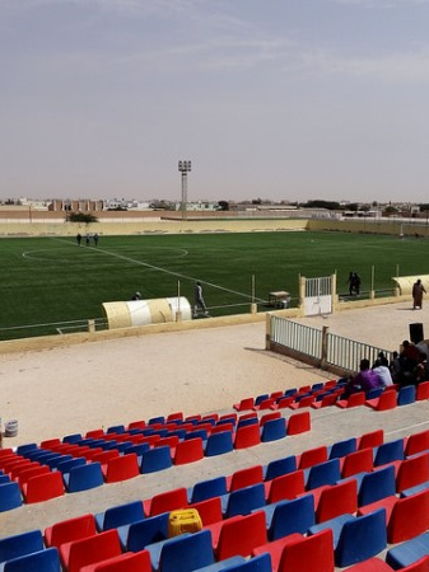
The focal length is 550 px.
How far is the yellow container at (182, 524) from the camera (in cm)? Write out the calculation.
Edges: (167, 525), (203, 525)
Physical span ≈ 32.9 cm
Apparent span = 203 − 167 = 36 px
Distance from the camera = focal length × physical span ÷ apparent span = 550 × 32.9 ÷ 36 = 502.6 cm
